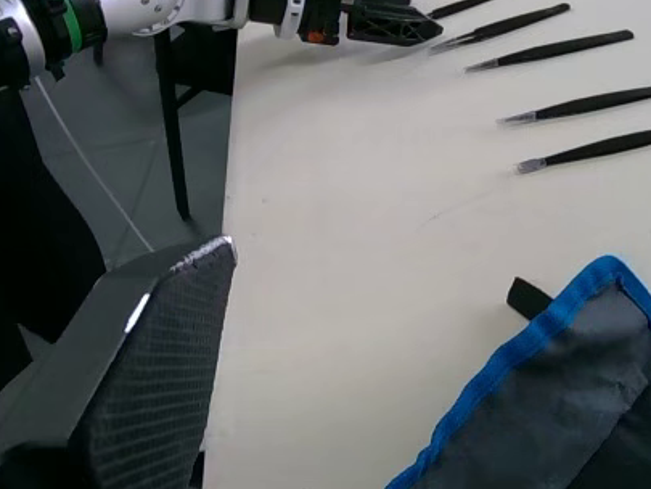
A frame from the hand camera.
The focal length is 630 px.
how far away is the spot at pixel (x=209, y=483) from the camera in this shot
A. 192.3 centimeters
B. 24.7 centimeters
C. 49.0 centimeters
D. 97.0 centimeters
B
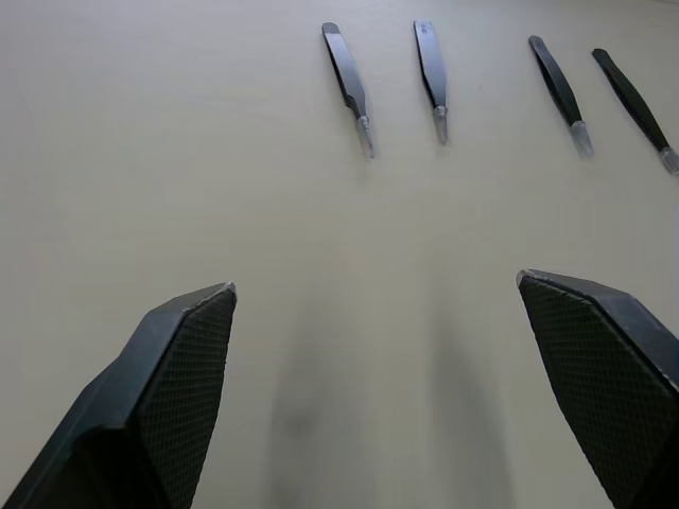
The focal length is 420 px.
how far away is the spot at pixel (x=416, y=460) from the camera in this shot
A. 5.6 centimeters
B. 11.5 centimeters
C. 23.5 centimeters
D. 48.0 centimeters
B
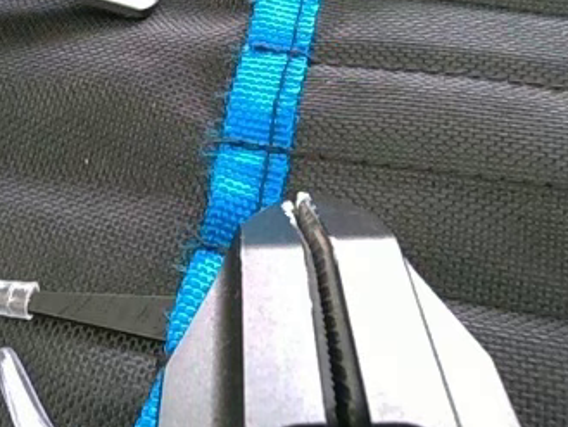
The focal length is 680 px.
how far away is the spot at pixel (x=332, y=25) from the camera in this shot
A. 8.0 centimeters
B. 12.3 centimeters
B
